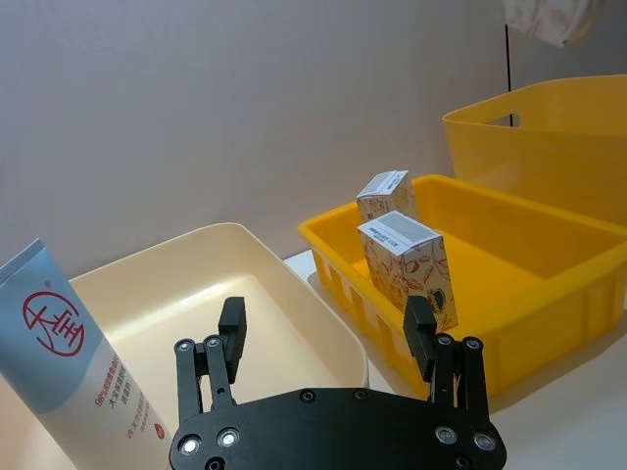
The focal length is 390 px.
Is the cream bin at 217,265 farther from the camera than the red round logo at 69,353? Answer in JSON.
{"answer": true}
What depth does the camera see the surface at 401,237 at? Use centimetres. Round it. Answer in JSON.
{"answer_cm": 26}
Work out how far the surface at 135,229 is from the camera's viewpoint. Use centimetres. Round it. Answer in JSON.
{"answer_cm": 44}
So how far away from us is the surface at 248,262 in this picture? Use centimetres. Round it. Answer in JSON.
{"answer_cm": 46}
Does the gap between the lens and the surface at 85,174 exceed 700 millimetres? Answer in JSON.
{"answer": false}
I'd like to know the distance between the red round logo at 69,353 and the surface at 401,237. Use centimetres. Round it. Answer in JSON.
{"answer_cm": 21}
